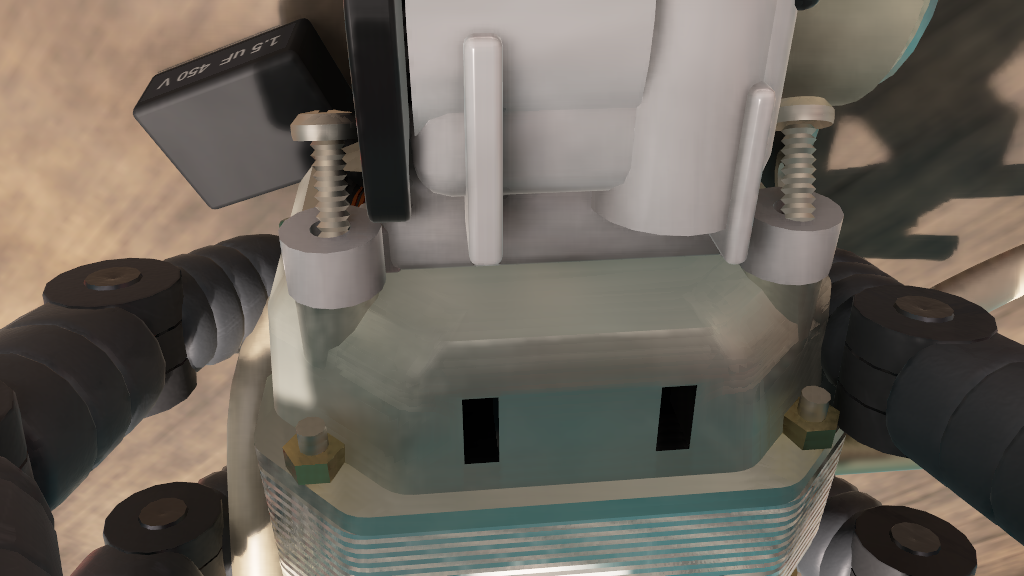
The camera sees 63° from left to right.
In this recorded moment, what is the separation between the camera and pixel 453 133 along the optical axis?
8.3 centimetres

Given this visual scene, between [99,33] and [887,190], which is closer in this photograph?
[99,33]

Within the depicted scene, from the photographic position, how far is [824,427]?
0.102m

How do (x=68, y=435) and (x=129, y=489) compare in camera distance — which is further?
(x=129, y=489)

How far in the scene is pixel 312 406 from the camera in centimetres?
10.1

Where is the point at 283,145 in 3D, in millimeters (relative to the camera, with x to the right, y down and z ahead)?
(-44, -27, 160)

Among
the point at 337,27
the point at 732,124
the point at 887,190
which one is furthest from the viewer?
the point at 887,190

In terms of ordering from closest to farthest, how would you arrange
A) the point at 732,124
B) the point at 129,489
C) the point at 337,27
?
1. the point at 732,124
2. the point at 337,27
3. the point at 129,489

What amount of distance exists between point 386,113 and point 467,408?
38mm

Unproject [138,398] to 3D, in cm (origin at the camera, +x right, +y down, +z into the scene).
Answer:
(-4.3, 1.3, 9.7)

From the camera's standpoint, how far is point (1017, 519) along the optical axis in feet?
0.268

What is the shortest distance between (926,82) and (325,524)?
0.457ft

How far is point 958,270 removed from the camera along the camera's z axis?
0.652 feet

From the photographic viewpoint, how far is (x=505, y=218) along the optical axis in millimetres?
95

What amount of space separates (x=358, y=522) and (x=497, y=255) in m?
0.035

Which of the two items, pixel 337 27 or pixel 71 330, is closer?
pixel 71 330

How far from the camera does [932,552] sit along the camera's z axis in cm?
11.6

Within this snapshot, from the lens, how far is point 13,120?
17.4 centimetres

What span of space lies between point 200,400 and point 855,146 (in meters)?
0.186

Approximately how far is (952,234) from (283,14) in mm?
152

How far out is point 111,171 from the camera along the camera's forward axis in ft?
0.600

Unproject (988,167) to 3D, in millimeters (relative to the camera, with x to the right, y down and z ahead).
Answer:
(101, -26, 177)
